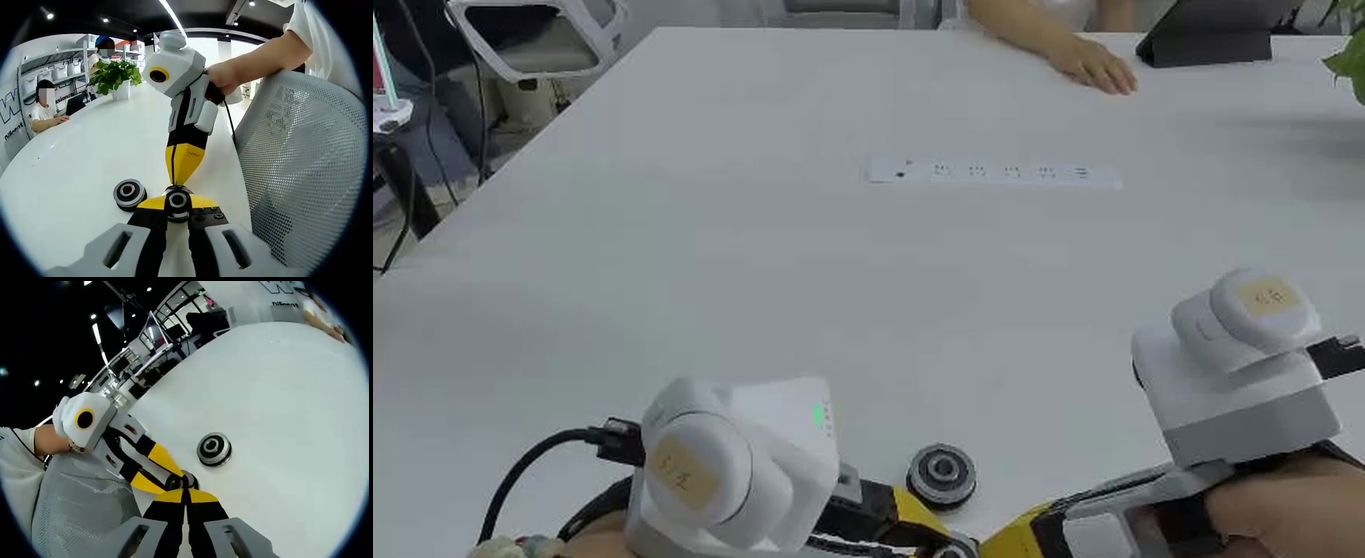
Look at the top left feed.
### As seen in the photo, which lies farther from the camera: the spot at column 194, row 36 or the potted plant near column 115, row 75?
The spot at column 194, row 36, it's more distant.

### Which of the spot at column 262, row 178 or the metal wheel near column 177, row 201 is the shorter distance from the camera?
The metal wheel near column 177, row 201, by the look of it.

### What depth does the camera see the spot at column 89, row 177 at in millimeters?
165 mm from the camera.

